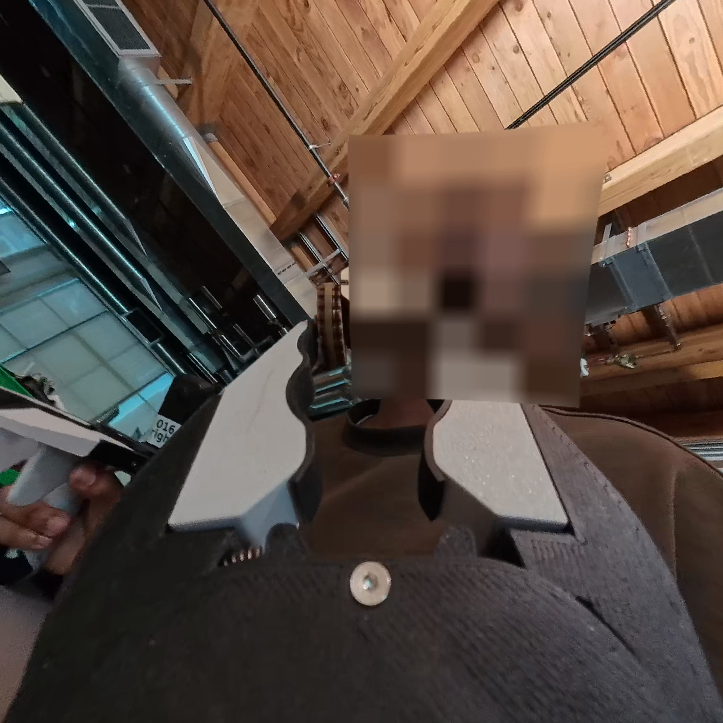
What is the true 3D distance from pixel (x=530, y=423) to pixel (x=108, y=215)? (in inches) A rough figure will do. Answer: Taking depth into account, pixel (x=530, y=423) and pixel (x=108, y=215) are 225 in apart.
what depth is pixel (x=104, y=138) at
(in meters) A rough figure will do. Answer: In this image, the depth of pixel (x=104, y=138) is roughly 3.96 m.
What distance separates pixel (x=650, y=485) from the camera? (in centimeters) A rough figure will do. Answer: Measured from the camera, pixel (x=650, y=485) is 24 cm away.
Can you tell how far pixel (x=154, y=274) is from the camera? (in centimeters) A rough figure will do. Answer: The depth of pixel (x=154, y=274) is 464 cm.
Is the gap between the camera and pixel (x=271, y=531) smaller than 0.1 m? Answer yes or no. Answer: yes
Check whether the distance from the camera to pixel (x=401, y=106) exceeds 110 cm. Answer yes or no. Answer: yes
